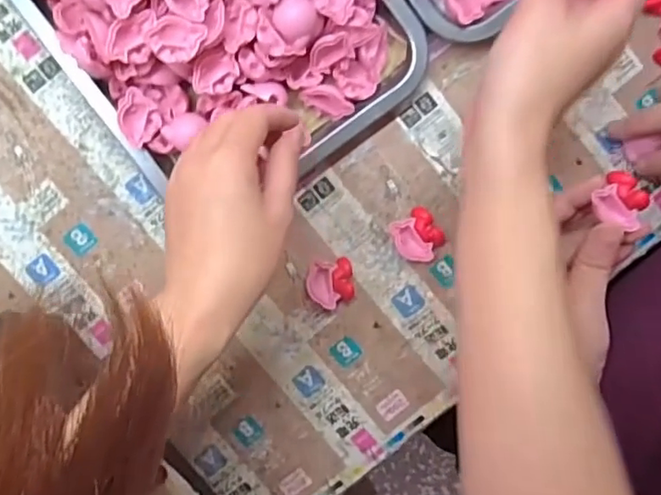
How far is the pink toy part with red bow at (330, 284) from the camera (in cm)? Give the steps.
Opposite edges: (335, 260), (334, 310)
Actual size ≈ 3.6 cm
Size in pixels = sqrt((335 - 334)^2 + (310 - 260)^2) = 50 px
Focal length ≈ 570 px
Distance from the camera = focal length * actual size / size in pixels = 570 * 3.6 / 50 = 41.0 cm
